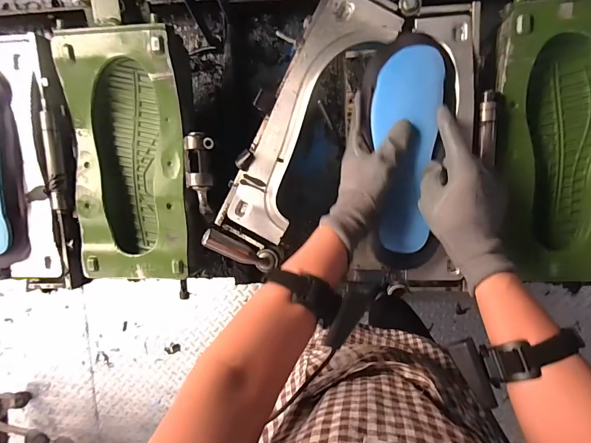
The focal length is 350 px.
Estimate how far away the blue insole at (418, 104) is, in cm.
43.9
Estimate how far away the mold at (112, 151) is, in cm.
51.1
